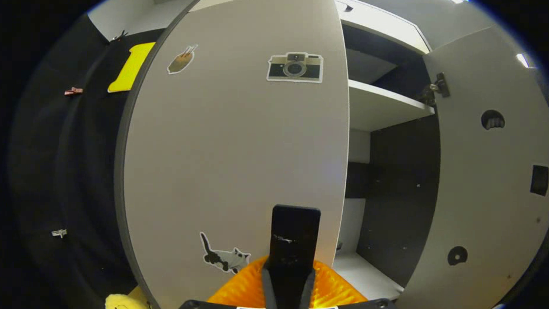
(1) How far would I have to move to get from the point at column 383, row 204 to the point at column 411, row 190 in a straight line, in m?
Solution: It's about 0.116 metres.
(2) Give the depth of the cat sticker located at column 224, row 258 relative to the camera. Report lengths in m.
Solution: It's 0.152 metres away.
(3) The black handle located at column 294, row 236 — depth, in m?
Solution: About 0.109 metres from the camera.
(4) Say the depth of the point at column 251, row 209. Report lengths in m.
Solution: Close to 0.151 metres.
